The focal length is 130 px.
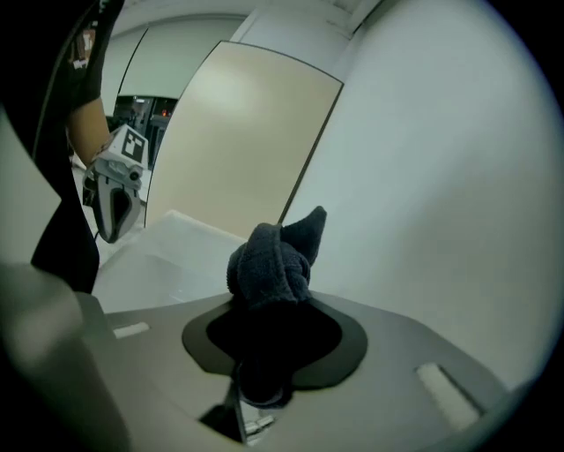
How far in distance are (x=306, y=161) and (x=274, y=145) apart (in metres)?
0.201

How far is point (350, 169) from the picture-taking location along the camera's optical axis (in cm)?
29.8

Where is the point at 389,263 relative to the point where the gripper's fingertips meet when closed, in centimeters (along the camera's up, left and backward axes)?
(0.0, -14.8, -3.2)

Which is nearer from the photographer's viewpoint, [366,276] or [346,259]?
[366,276]

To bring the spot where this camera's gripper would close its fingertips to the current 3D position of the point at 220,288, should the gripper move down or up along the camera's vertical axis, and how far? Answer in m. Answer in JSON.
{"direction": "down", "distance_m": 0.136}

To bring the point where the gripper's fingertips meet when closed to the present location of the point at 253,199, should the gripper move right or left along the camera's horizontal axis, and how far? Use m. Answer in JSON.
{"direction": "left", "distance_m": 0.152}

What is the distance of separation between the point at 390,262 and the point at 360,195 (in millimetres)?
145

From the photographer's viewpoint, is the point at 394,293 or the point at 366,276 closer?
the point at 394,293

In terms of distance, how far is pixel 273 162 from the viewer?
71.6 centimetres

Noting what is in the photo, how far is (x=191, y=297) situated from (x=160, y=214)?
821mm

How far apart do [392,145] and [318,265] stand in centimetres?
29.5

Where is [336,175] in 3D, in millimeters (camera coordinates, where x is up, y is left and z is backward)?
(139, -165, -363)

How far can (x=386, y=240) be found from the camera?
0.510 feet

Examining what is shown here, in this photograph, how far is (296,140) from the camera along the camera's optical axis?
2.242ft

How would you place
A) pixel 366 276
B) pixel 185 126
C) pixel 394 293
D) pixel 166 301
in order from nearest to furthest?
pixel 394 293
pixel 366 276
pixel 166 301
pixel 185 126

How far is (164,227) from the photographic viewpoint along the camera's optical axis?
14.93 inches

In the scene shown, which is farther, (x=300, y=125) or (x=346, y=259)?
(x=300, y=125)

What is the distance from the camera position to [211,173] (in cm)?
71.7

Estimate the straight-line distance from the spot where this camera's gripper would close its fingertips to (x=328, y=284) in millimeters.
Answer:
185

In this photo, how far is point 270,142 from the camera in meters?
0.684

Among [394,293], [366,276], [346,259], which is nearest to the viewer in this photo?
[394,293]

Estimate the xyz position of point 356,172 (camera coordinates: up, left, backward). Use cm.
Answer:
(11.4, -17.5, -27.0)

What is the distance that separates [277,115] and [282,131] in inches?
4.06

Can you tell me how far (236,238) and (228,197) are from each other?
366 mm

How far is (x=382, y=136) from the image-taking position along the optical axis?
0.206 m

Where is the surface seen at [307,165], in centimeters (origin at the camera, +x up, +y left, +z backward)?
(32.3, -15.7, -71.2)

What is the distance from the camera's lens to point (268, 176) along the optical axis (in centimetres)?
73.6
